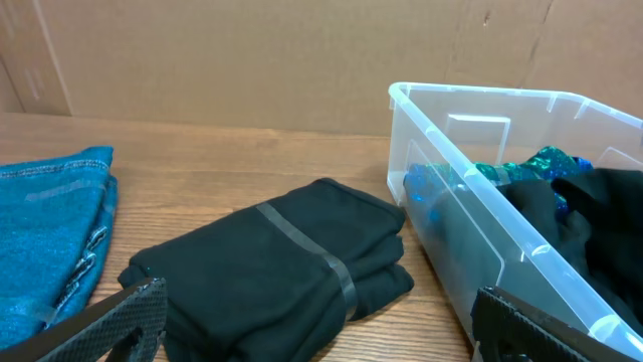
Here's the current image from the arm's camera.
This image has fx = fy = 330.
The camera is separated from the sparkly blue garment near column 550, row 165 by 42.2 cm.
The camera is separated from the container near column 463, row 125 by 45.2 cm.
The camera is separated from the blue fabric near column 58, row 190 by 32.7 cm.
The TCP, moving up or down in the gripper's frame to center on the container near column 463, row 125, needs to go 5.6 cm down.
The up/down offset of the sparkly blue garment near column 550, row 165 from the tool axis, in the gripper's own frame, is 9.4 cm down.
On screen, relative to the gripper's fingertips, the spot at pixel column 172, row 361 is lower.
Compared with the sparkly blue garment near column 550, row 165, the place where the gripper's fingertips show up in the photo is lower.
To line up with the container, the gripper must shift right.
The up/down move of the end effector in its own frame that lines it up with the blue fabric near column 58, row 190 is 7.9 cm down.
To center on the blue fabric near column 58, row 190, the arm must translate left.
